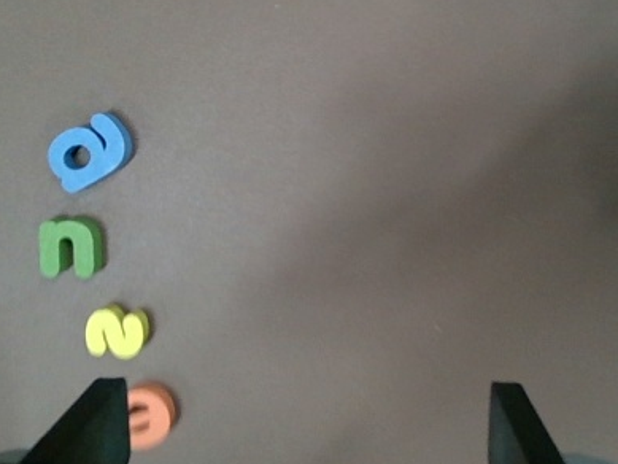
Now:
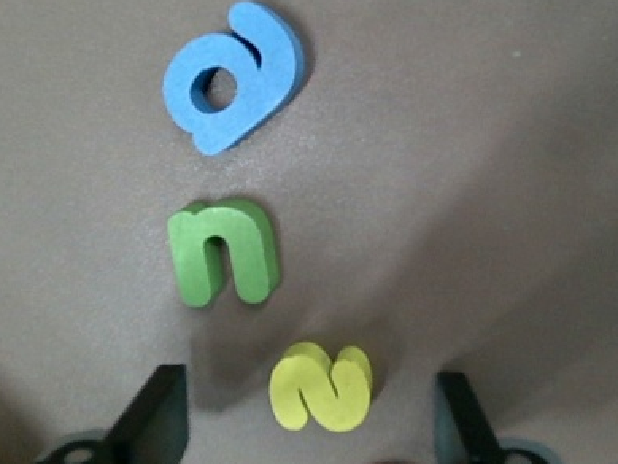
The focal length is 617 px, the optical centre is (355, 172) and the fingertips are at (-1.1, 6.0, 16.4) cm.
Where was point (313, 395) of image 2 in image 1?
[110, 335]
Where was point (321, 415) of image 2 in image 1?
[114, 347]
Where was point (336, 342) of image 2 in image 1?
[129, 305]
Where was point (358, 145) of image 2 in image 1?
[157, 197]
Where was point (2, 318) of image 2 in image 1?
out of view
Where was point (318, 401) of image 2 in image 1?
[113, 339]
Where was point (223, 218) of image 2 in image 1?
[72, 228]
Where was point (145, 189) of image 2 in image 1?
[28, 206]
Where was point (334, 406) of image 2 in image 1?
[122, 342]
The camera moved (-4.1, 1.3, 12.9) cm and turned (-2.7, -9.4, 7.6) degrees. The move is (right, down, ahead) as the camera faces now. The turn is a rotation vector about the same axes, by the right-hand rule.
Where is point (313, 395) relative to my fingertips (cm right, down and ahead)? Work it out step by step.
Same point in image 1: (110, 335)
Lens distortion: small
Corrected for the turn = (110, 335) rotated by (2.7, 9.4, -7.6) degrees = (243, 320)
Shift in y = 320 − 395 = -75 px
Pixels from centre = 320 − 172 = 148 px
Depth = (focal length × move down − pixels from centre × move ahead) ÷ shift = (617 × 1.3 − 148 × 12.9) ÷ (-75) = (802.1 − 1909.2) ÷ (-75) = -1107.1 ÷ (-75) = 14.8 cm
Right of the camera = (x − centre x) × depth ÷ focal length = (313 − 355) × 14.8 ÷ 617 = -1.0 cm
Down from the camera = (y − centre y) × depth ÷ focal length = (395 − 172) × 14.8 ÷ 617 = 5.3 cm
From the fingertips = (right, down, depth) − fingertips = (-1.0, 5.3, 14.8) − (-1.1, 6.0, 16.4) = (0.1, -0.7, -1.6) cm
Between the fingers? yes
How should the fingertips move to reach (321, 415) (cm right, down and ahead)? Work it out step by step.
Same point in image 1: (114, 347)
Lens distortion: small
Corrected for the turn = (114, 347) rotated by (2.7, 9.4, -7.6) degrees = (248, 331)
Shift in y = 331 − 415 = -84 px
Pixels from centre = 331 − 172 = 159 px
Depth = (focal length × move down − pixels from centre × move ahead) ÷ shift = (617 × 1.3 − 159 × 12.9) ÷ (-84) = (802.1 − 2051.1) ÷ (-84) = -1249 ÷ (-84) = 14.9 cm
Right of the camera = (x − centre x) × depth ÷ focal length = (321 − 355) × 14.9 ÷ 617 = -0.8 cm
Down from the camera = (y − centre y) × depth ÷ focal length = (415 − 172) × 14.9 ÷ 617 = 5.9 cm
From the fingertips = (right, down, depth) − fingertips = (-0.8, 5.9, 14.9) − (-1.1, 6.0, 16.4) = (0.3, -0.1, -1.5) cm
Between the fingers? yes
